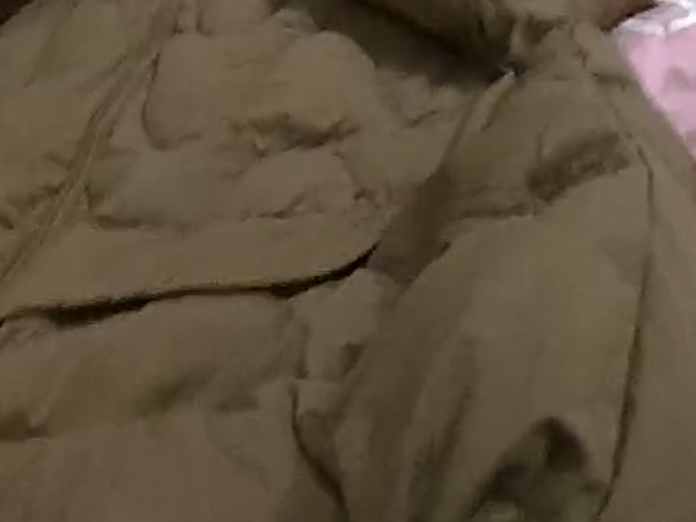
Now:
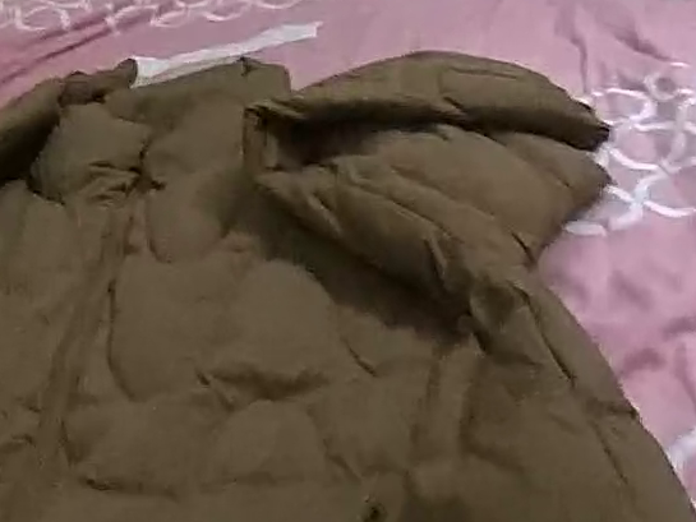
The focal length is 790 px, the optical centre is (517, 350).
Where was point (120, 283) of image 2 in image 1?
[164, 56]
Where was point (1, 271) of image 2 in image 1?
[46, 54]
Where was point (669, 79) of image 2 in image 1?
out of view
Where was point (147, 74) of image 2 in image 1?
out of view
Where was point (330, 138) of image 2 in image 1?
out of view
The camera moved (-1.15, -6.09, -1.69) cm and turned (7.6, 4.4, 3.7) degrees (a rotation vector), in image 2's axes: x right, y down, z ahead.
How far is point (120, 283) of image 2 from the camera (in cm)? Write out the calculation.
Same point in image 1: (164, 56)
Lens distortion: too large to triangulate
Depth by eye ≈ 40.6 cm
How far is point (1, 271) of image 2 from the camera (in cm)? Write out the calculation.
Same point in image 1: (46, 54)
Lens distortion: too large to triangulate
Depth by eye ≈ 41.3 cm
